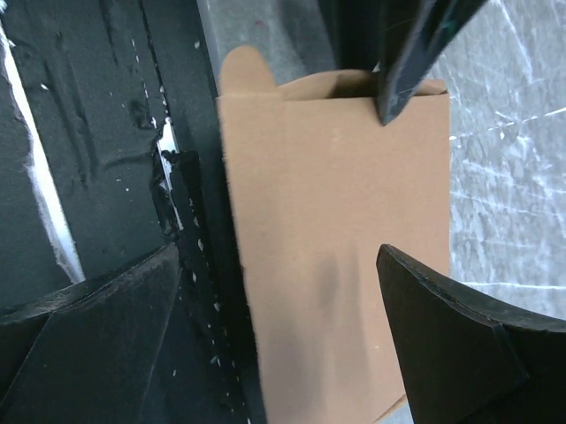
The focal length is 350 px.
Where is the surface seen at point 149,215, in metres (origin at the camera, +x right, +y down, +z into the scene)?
(-0.074, 0.003, 0.183)

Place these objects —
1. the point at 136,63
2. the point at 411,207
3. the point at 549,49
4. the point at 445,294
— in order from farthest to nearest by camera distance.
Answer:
the point at 549,49 → the point at 411,207 → the point at 136,63 → the point at 445,294

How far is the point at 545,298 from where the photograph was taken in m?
0.38

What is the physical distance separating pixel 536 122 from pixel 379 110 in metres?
0.27

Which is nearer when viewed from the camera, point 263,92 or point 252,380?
point 263,92

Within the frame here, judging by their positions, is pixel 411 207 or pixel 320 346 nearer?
pixel 320 346

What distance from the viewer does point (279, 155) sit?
0.15m

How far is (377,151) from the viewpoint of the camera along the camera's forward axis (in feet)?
0.59

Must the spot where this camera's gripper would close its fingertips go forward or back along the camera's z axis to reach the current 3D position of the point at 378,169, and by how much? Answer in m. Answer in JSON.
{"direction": "forward", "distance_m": 0.032}

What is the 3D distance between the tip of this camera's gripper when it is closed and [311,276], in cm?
2.3

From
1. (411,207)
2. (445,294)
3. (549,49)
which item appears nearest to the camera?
(445,294)

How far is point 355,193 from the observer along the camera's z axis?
17.4cm

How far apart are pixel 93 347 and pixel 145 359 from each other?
0.03m

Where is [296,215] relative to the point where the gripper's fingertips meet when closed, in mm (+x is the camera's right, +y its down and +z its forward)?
(8, -16, 4)

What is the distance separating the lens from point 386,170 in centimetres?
18.5

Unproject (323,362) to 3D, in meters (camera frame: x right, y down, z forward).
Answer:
(0.016, 0.074, 0.169)

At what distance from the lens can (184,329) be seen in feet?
0.64

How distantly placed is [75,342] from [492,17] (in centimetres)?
37.8

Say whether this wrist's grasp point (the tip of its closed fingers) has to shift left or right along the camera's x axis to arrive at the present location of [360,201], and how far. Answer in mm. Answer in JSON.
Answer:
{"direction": "right", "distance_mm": 41}

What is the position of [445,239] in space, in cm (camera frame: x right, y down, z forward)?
(10.1, 1.9, 22.6)

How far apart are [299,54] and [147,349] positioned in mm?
187

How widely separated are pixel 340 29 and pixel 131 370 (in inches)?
6.55

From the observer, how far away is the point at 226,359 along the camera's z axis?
209 millimetres

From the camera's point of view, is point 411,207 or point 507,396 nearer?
point 507,396

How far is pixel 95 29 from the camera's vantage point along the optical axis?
0.17 metres

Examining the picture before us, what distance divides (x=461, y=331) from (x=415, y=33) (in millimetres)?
117

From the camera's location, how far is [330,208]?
164 millimetres
